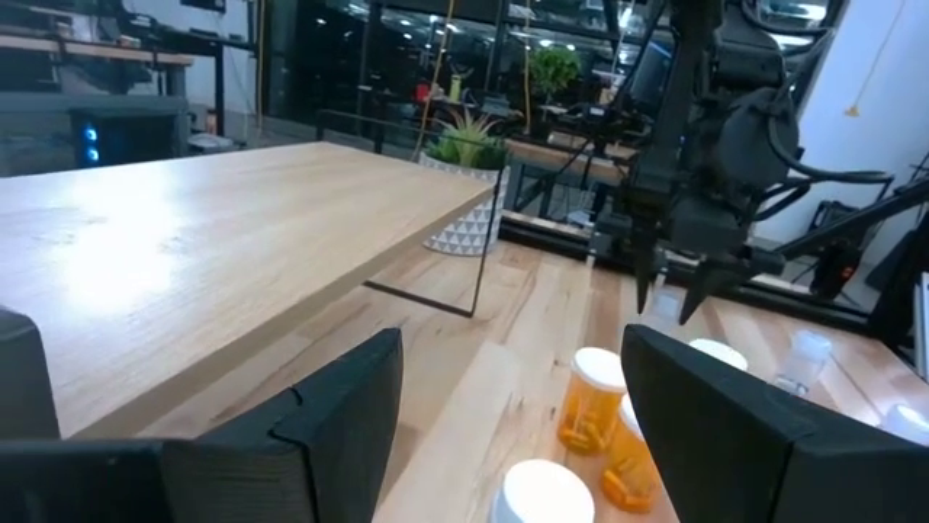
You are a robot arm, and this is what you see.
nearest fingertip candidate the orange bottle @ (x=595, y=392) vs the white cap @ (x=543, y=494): the white cap
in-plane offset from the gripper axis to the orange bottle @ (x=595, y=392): right: 0.075 m, then down: 0.134 m
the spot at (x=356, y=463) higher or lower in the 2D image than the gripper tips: lower
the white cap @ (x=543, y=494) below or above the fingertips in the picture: below
